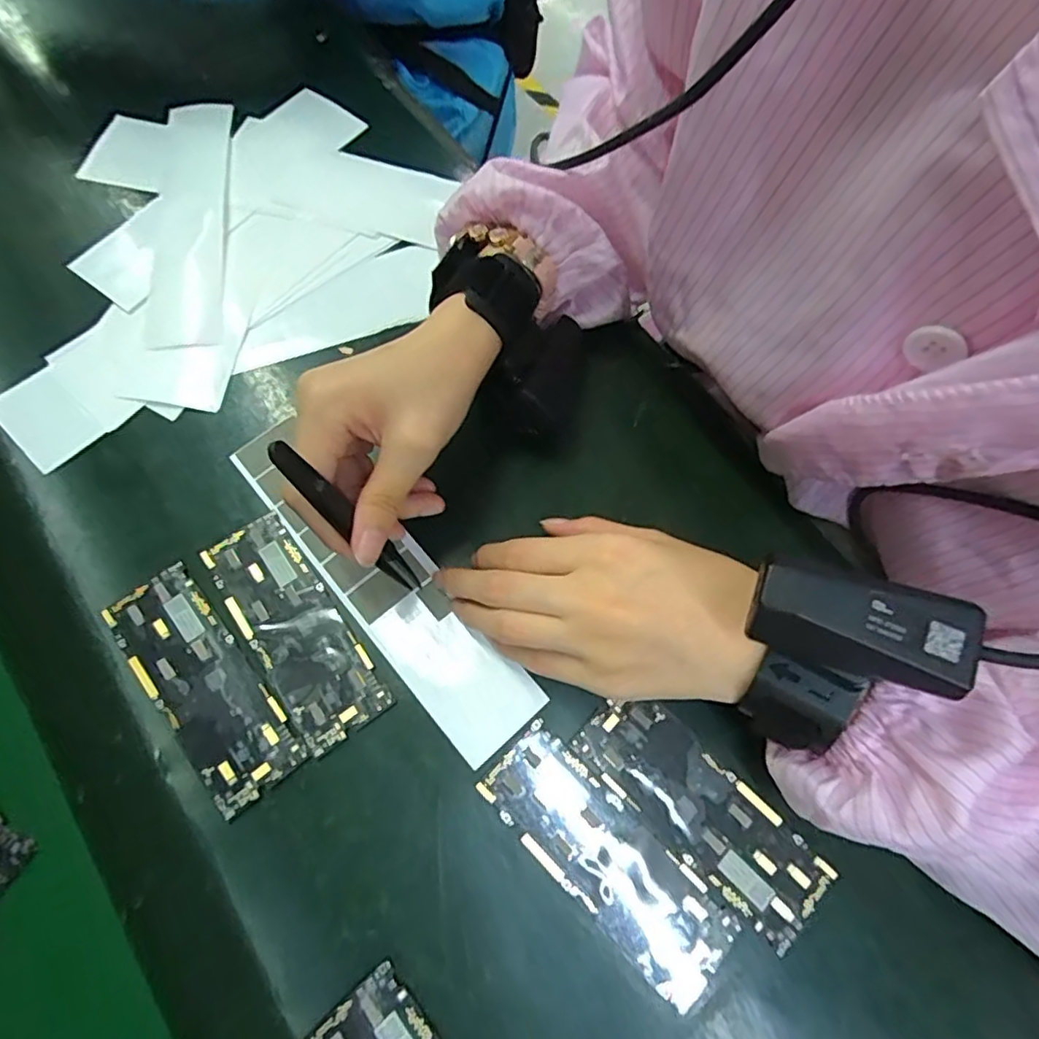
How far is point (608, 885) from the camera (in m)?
0.26
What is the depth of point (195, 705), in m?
0.28
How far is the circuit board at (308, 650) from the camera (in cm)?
29.8
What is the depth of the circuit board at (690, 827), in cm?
27.3
